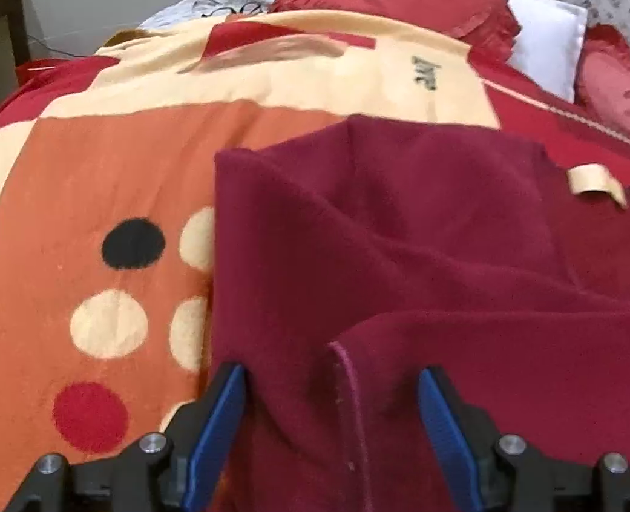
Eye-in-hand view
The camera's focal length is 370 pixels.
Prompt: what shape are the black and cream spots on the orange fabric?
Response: they're round, like dots.

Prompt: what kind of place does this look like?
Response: on a bed in a bedroom

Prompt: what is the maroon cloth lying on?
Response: it's lying on a patterned orange, cream and red bedspread.

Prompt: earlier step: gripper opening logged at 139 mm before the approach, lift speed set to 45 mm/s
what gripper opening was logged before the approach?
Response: 139 mm

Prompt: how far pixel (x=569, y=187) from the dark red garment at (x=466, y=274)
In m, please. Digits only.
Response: 0.104

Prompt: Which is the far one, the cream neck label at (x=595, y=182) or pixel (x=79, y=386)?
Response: cream neck label at (x=595, y=182)

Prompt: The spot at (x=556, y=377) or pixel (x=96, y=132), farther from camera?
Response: pixel (x=96, y=132)

